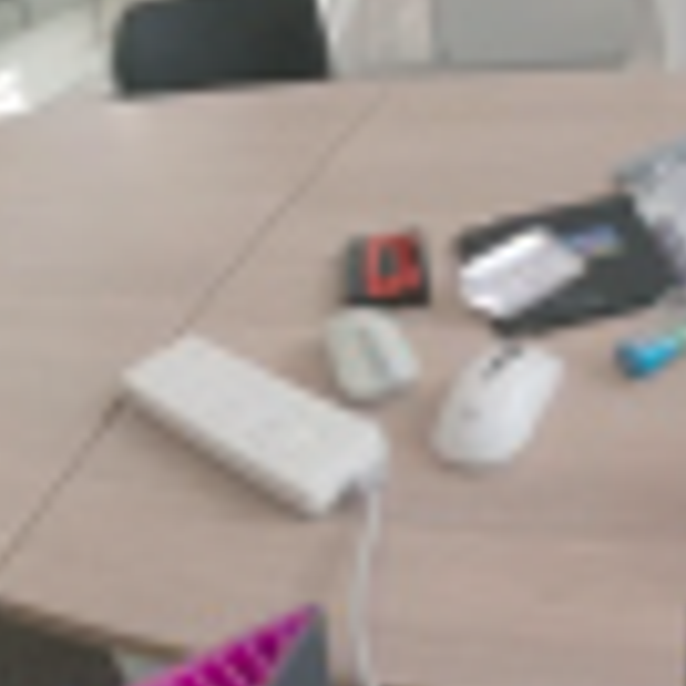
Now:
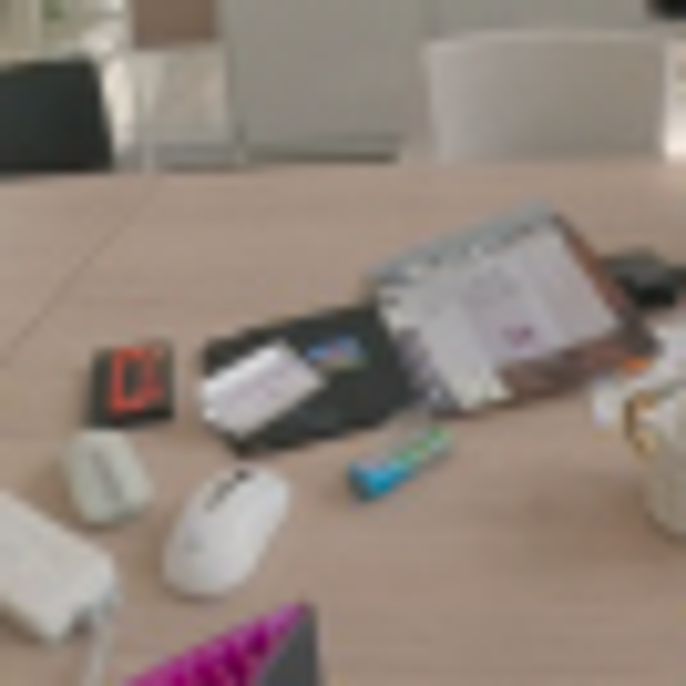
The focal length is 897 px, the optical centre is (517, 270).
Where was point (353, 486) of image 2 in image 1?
[622, 363]
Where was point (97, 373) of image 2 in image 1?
[351, 259]
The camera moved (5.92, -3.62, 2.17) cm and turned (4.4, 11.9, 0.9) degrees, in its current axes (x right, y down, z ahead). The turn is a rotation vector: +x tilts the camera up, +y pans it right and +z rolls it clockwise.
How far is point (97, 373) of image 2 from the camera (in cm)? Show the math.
In image 1: (351, 259)
Lens distortion: too large to triangulate
Depth ≈ 72.7 cm
